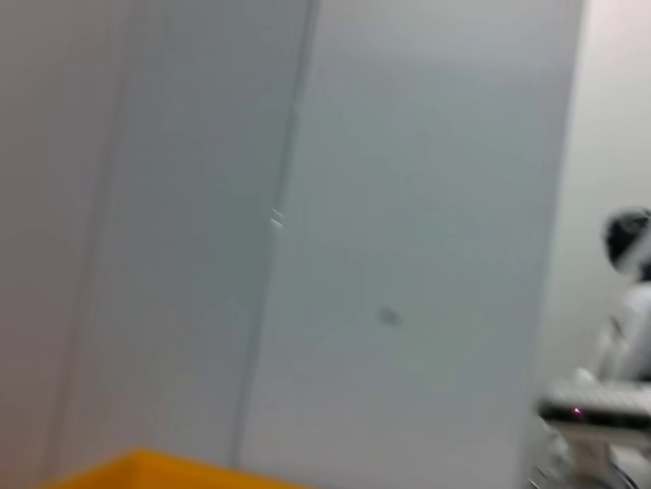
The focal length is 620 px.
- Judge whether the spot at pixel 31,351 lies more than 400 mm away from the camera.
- yes
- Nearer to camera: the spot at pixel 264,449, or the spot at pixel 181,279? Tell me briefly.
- Closer: the spot at pixel 181,279
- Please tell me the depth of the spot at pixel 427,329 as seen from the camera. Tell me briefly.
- Roughly 810 mm.
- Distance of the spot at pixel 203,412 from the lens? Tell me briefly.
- Estimated at 764 mm.
